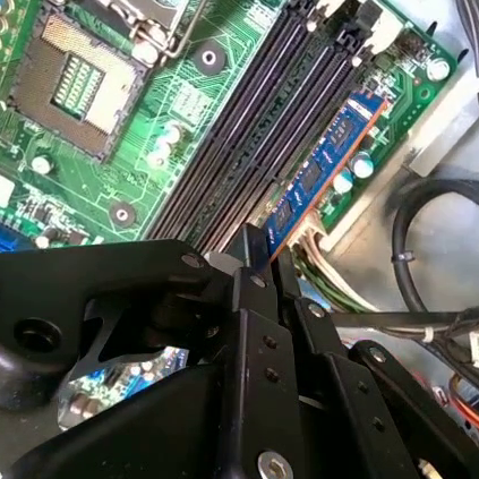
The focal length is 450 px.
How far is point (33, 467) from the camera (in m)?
0.06
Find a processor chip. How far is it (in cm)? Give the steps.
Location: (77, 85)
Edge pixels: (49, 129), (101, 40)
Span in pixels = √((101 − 49)² + (129 − 40)²) = 103 px
Actual span ≈ 4.1 cm
Depth = focal length × actual span ÷ span in pixels = 450 × 4.1 ÷ 103 = 17.9 cm
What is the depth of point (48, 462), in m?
0.06
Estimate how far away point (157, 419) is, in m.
0.07
